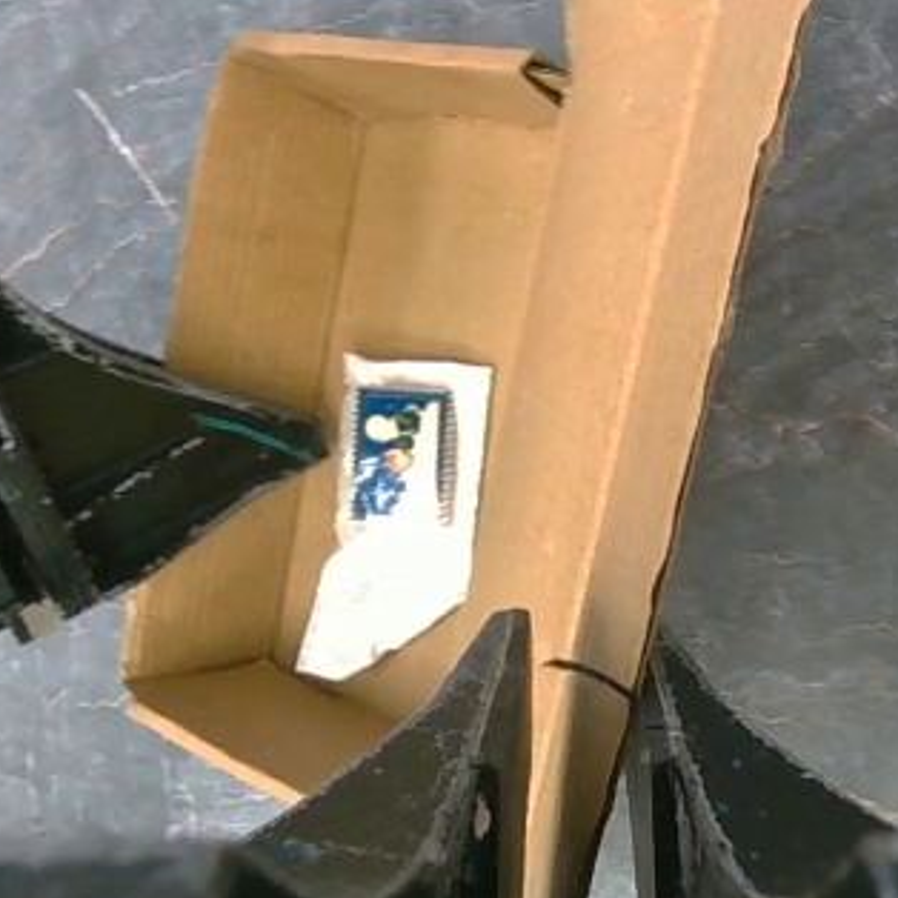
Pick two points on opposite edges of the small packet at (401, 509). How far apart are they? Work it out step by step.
True span ≈ 8.5 cm
Endpoints: (378, 659), (424, 365)
Span in pixels = √((424 - 378)² + (659 - 365)²) = 298 px
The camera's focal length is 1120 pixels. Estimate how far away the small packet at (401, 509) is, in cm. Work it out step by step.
Distance = focal length × true span / span in pixels = 1120 × 8.5 / 298 = 31.9 cm
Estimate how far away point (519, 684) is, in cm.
12.4
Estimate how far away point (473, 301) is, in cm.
30.7
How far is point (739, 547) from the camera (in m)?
0.27
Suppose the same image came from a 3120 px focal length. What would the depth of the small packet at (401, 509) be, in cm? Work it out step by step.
Distance = focal length × true span / span in pixels = 3120 × 8.5 / 298 = 89.0 cm
